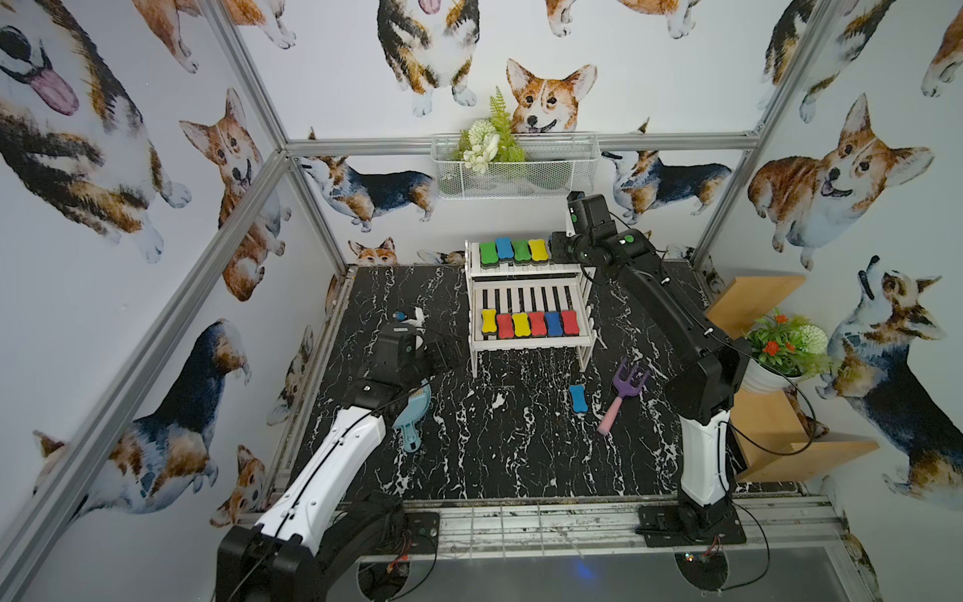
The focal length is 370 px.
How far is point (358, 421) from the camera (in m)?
0.53
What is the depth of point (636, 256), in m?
0.60
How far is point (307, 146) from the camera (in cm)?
93.2
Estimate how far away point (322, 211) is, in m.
1.10
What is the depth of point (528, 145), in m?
0.93
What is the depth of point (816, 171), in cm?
81.0
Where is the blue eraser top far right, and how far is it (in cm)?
(579, 404), 91.8 cm
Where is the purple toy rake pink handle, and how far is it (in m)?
(631, 385), 0.959 m
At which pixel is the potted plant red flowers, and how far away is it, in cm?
(793, 348), 76.7 cm
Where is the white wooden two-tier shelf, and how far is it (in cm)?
(517, 300), 97.8 cm
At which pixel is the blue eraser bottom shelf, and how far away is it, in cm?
(554, 328), 89.6 cm
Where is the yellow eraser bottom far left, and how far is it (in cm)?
(488, 315), 93.2 cm
